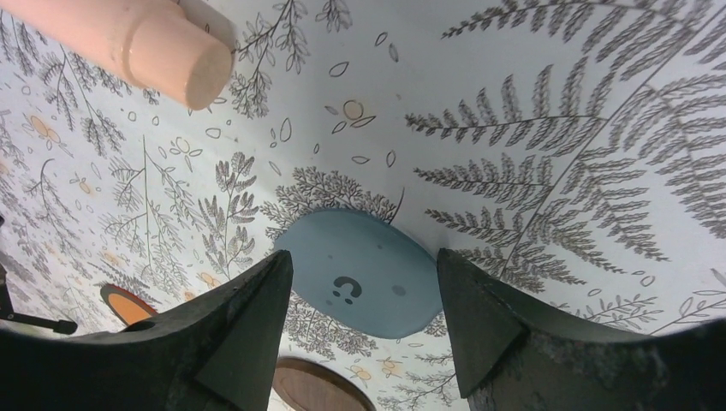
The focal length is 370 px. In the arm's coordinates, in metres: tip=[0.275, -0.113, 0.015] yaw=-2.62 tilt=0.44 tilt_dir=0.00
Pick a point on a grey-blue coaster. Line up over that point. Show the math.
Grey-blue coaster: at (364, 277)
Spot straight below the gripper: (374, 237)
Error right in the image: about -0.006 m
Error up in the image: about -0.028 m
Image right, in the arm's axes = (cos(yaw), sin(yaw)) = (cos(-2.62), sin(-2.62)) = (-0.867, -0.498)
Image up, in the arm's axes = (-sin(yaw), cos(yaw)) = (0.498, -0.867)
Move = error right * image right + error up * image up = -0.006 * (-0.867, -0.498) + (-0.028) * (0.498, -0.867) = (-0.009, 0.027) m
New position = tip + move = (0.275, -0.113) + (-0.009, 0.027) = (0.266, -0.086) m
Length of the move = sqrt((-0.009)^2 + 0.027^2) = 0.028 m
Lined up before moving (within 0.02 m)? 0.028 >= 0.02, so no
